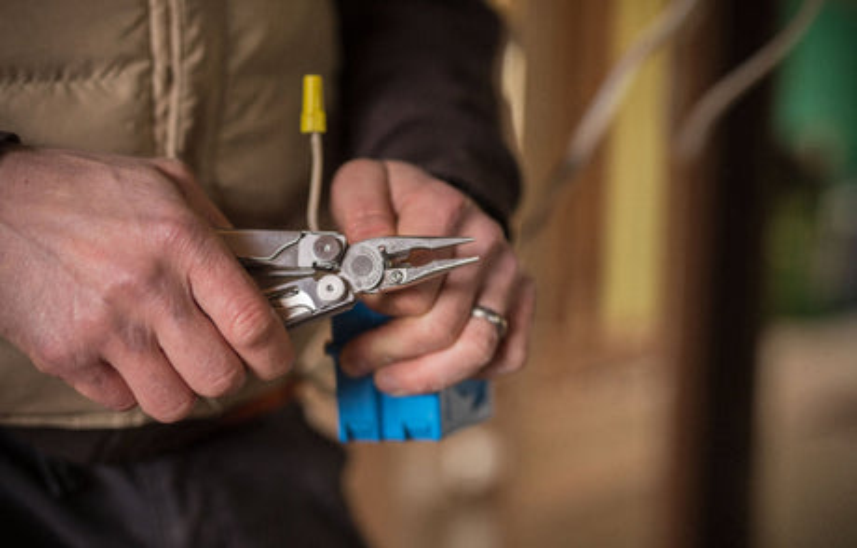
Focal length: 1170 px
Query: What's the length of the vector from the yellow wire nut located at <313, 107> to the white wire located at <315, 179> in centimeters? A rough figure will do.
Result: About 3 centimetres, straight-line.
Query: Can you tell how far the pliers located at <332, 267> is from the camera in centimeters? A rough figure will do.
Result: That's 47 centimetres.
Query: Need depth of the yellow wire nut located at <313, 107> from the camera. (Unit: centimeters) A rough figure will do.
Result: That's 51 centimetres.
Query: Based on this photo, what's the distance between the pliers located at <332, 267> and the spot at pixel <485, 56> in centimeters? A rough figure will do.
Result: The distance is about 21 centimetres.
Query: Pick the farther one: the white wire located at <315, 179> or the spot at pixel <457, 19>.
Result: the spot at pixel <457, 19>
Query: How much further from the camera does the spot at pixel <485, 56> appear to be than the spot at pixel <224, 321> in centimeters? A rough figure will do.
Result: It's 20 centimetres deeper.
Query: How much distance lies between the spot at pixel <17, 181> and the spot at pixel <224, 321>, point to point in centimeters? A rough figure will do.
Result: Best guess: 9 centimetres.
